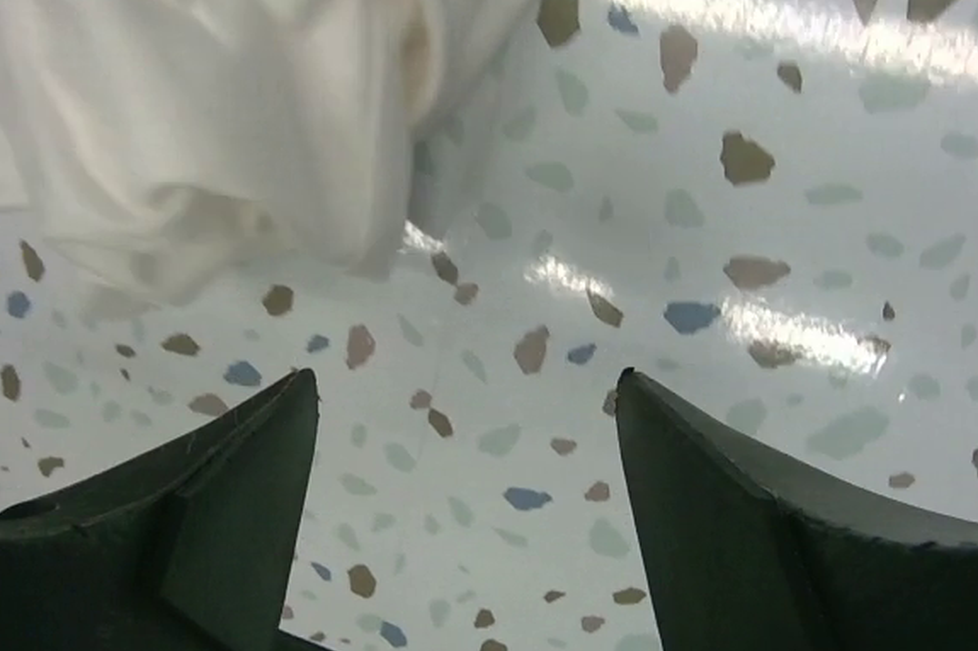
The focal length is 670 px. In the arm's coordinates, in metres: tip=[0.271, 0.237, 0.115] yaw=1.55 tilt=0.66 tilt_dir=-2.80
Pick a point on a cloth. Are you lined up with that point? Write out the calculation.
Cloth: pixel (198, 77)
Going straight down, the gripper lands at: (544, 283)
Gap right in the image ≈ -0.069 m
Gap up in the image ≈ 0.068 m
Image right, in the arm's axes = (cos(yaw), sin(yaw)) = (cos(1.55), sin(1.55)) = (0.021, 1.000)
Image up, in the arm's axes = (-sin(yaw), cos(yaw)) = (-1.000, 0.021)
Move = gap right · image right + gap up · image up = -0.069 · (0.021, 1.000) + 0.068 · (-1.000, 0.021) = (-0.069, -0.068) m
Target = tip + move = (0.271, 0.237) + (-0.069, -0.068) = (0.202, 0.169) m
Length of the move = √((-0.069)² + (-0.068)²) = 0.097 m
Lined up (within 0.02 m)? 0.097 ≥ 0.02, so no
